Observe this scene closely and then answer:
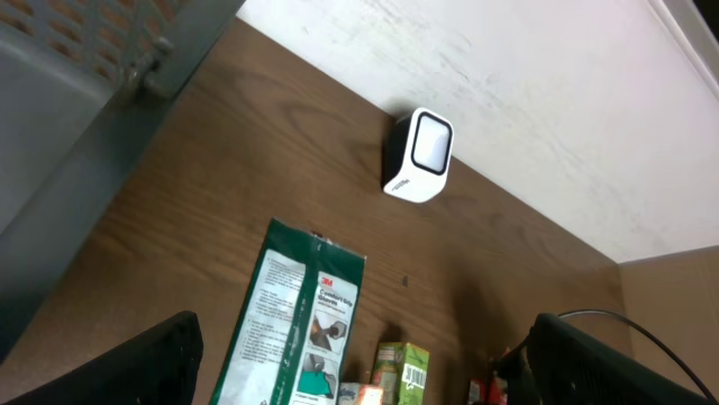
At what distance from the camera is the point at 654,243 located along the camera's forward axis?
88.7 cm

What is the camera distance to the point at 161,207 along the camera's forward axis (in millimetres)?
372

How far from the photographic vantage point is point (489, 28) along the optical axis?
473 mm

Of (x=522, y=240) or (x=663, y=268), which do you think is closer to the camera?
(x=522, y=240)

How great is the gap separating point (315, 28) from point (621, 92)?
45.3 cm

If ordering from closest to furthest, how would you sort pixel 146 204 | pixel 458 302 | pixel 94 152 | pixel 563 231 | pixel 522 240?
pixel 94 152 < pixel 146 204 < pixel 458 302 < pixel 522 240 < pixel 563 231

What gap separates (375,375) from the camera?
0.440 metres

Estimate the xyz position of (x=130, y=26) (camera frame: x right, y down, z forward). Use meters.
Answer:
(-0.182, -0.138, 0.283)

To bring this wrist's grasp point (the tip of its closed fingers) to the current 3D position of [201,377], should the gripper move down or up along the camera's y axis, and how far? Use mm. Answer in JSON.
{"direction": "down", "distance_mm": 133}

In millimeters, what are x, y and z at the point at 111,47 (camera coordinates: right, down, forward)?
(-212, -131, 305)

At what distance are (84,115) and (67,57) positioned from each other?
0.166 ft

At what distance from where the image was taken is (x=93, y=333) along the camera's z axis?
0.310 m

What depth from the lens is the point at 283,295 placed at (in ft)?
1.344

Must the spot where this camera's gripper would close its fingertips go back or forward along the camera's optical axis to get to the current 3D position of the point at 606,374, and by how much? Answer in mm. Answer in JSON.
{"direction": "back", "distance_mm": 29}

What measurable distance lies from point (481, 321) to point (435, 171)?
0.264 metres

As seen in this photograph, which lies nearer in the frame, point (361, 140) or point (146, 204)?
point (146, 204)

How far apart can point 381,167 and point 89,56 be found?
0.383 metres

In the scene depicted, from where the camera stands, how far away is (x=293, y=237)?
44.7 centimetres

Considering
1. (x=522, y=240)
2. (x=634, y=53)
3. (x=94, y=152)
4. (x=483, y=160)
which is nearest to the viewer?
(x=94, y=152)

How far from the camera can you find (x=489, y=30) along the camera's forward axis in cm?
47.6

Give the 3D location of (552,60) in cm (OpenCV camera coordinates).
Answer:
(26.2, -19.7, 49.9)

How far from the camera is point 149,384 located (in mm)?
75

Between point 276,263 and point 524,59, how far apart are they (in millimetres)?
428

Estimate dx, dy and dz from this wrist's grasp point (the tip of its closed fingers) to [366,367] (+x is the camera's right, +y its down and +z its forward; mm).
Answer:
(6, 170, 358)

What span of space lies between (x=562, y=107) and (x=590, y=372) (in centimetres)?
59.4

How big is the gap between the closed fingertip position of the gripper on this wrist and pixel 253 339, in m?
0.319

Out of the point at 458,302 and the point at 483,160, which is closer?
the point at 458,302
